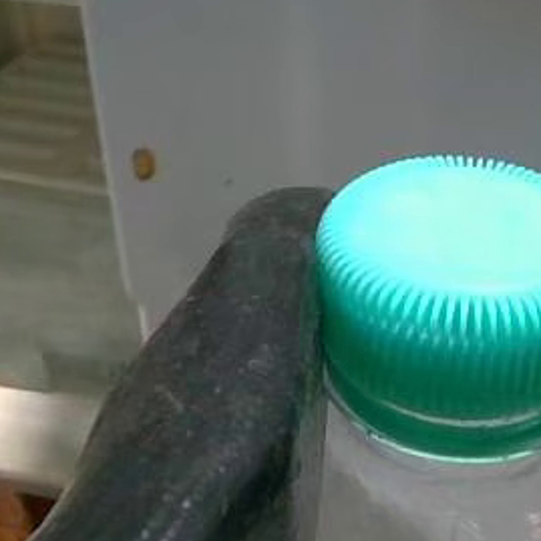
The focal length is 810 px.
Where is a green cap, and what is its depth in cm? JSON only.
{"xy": [465, 266], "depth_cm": 7.2}
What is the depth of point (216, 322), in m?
0.065
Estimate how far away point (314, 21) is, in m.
0.326
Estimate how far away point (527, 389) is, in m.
0.070
